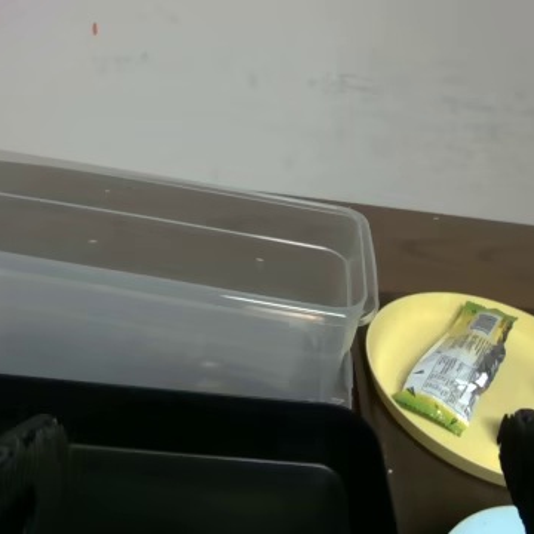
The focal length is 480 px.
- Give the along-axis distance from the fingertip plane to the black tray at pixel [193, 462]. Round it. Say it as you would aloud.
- Twelve centimetres
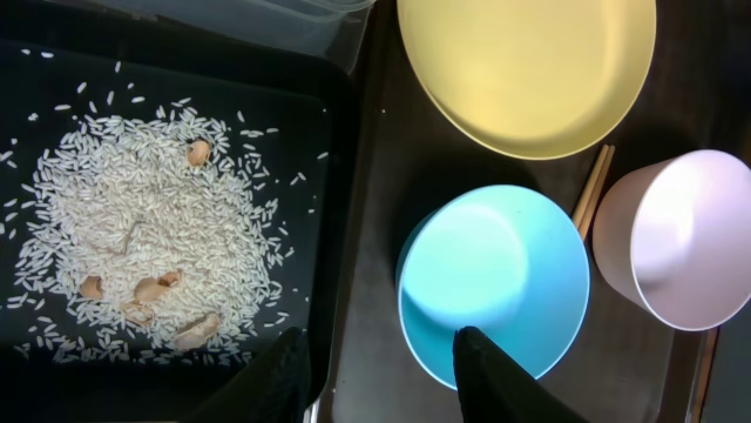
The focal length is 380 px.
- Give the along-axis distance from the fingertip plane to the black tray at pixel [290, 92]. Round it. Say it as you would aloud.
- Sixteen centimetres
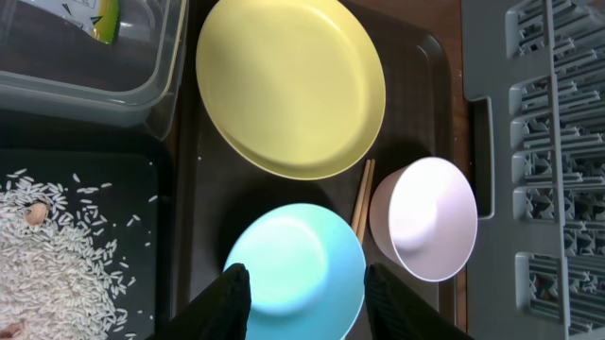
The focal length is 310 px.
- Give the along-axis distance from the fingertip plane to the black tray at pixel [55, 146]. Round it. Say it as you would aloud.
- Twelve centimetres
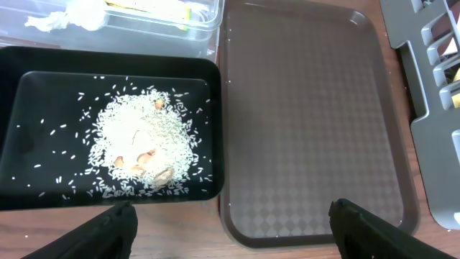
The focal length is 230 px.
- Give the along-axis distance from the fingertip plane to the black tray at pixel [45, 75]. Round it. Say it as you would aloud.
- Twenty-four centimetres
